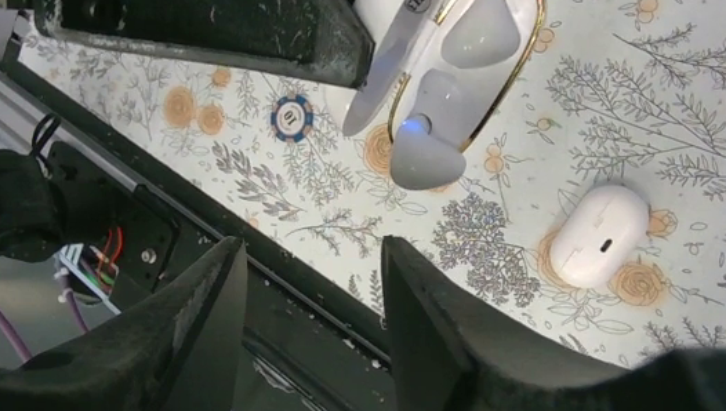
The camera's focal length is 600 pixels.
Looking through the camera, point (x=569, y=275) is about 38 centimetres away.
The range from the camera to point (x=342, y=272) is 47 centimetres.
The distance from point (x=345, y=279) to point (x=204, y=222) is 15 centimetres.
